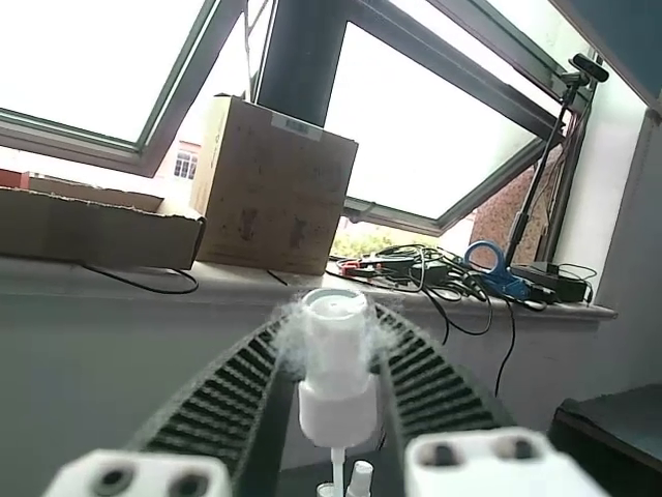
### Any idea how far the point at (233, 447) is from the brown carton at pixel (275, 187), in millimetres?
509

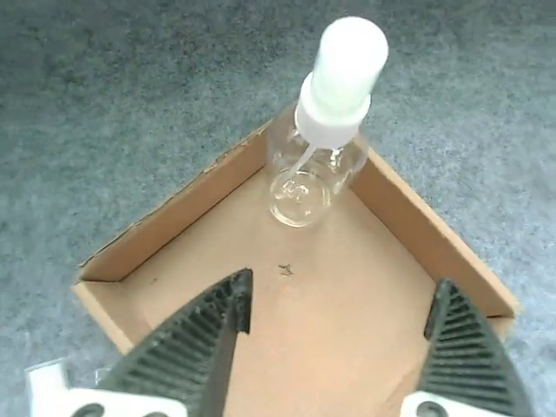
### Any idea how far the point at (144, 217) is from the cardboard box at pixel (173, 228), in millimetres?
26

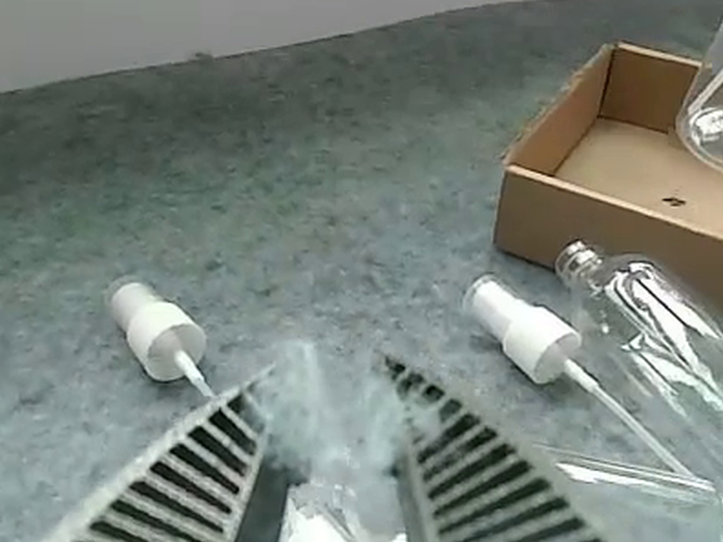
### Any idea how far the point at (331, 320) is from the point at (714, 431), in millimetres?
138

